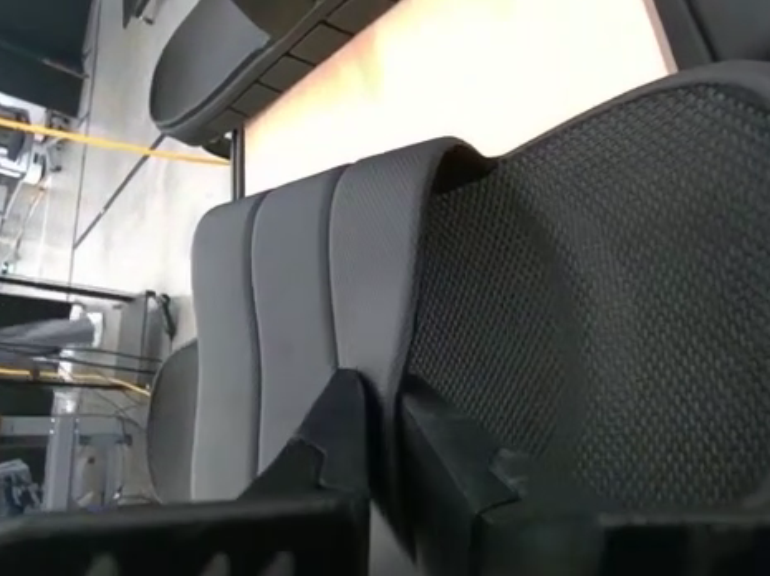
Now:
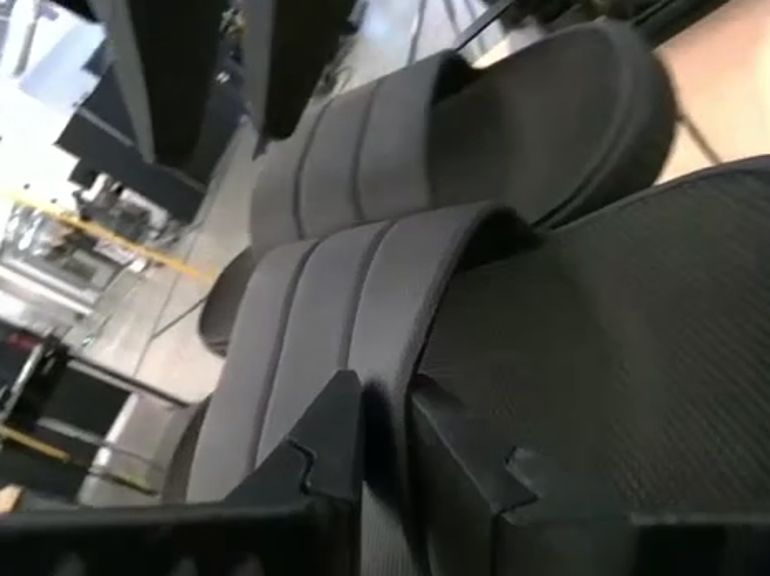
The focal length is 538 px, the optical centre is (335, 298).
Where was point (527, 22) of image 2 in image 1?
out of view
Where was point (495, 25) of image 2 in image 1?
out of view
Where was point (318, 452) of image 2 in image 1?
on the gripper
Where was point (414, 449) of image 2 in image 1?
on the gripper
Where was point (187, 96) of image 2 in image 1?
moved
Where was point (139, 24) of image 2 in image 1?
out of view
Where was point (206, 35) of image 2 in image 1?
out of view
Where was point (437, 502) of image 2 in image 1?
on the gripper
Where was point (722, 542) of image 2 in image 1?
on the gripper
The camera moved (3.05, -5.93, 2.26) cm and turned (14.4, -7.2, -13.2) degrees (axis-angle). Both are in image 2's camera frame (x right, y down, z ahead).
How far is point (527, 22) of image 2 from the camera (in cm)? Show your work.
In image 1: out of view, so can't triangulate
Depth by eye ≈ 41.8 cm
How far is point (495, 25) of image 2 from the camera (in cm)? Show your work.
In image 1: out of view, so can't triangulate
Depth by eye ≈ 41.1 cm
